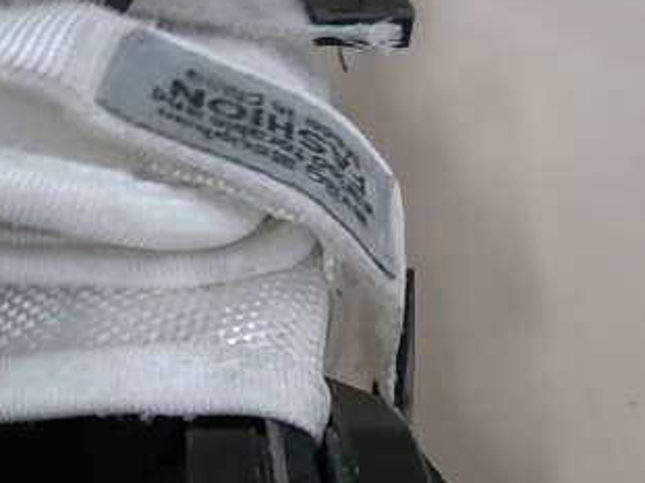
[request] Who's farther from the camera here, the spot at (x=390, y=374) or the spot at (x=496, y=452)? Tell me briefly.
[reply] The spot at (x=496, y=452), it's more distant.
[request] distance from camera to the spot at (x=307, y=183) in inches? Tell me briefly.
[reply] 3 in.
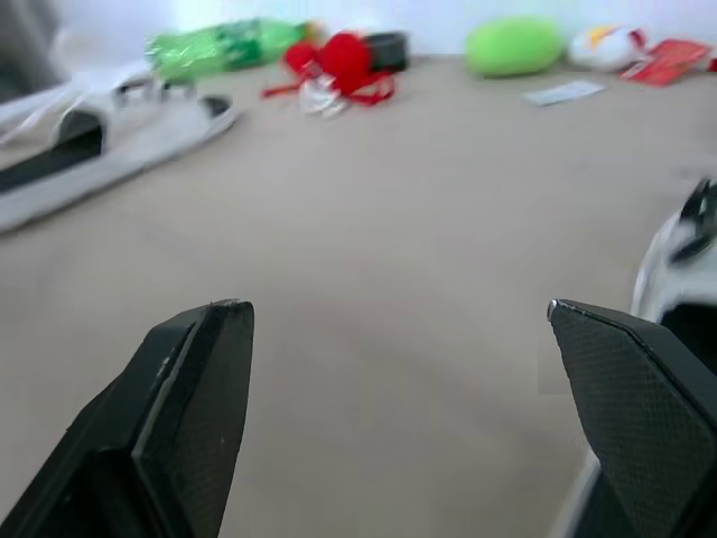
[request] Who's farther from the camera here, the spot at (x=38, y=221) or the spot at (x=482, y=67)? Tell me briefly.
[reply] The spot at (x=482, y=67), it's more distant.
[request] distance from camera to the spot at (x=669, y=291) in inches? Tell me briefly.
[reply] 7 in.
